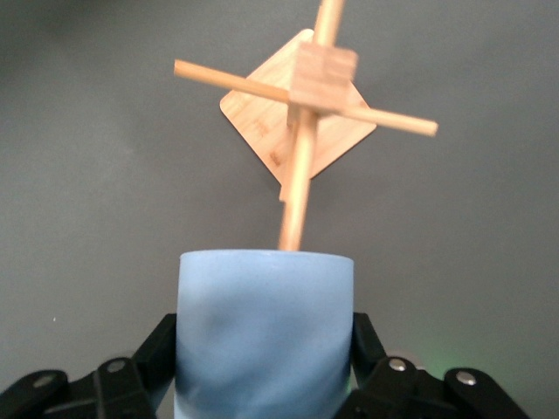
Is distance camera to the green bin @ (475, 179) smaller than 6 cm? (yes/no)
not in frame
Relative to the cup @ (266, 323), how far back does the spot at pixel (514, 345) sit? Give it in cm.
43.1
